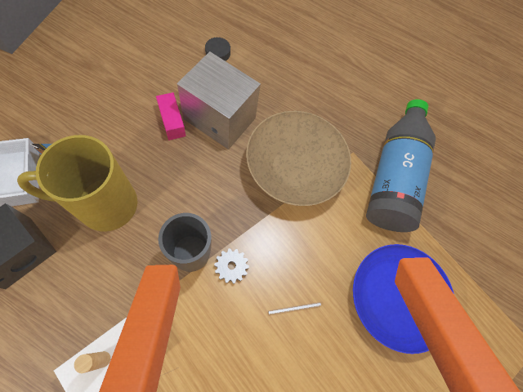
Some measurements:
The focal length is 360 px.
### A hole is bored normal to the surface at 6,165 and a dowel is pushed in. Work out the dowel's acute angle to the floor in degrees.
roughly 90 deg

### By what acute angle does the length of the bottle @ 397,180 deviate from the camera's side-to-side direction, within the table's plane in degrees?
roughly 70 deg

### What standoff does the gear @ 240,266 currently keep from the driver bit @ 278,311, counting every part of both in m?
roughly 0.048 m

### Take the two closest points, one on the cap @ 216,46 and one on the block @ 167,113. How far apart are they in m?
roughly 0.095 m

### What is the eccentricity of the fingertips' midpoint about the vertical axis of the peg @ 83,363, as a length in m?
roughly 0.147 m

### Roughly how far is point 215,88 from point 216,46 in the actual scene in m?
roughly 0.147 m

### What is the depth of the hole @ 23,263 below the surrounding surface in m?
roughly 0.004 m

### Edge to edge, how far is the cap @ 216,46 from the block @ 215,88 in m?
roughly 0.052 m

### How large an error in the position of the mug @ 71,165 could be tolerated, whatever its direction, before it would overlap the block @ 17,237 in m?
roughly 0.023 m

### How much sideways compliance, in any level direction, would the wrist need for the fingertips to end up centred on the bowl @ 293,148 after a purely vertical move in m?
roughly 0.214 m

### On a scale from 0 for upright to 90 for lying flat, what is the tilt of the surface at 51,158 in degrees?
roughly 0 deg

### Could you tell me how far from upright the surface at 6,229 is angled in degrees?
roughly 90 deg

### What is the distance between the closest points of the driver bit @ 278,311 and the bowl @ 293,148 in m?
roughly 0.120 m

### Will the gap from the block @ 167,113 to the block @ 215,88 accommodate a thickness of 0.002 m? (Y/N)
Y

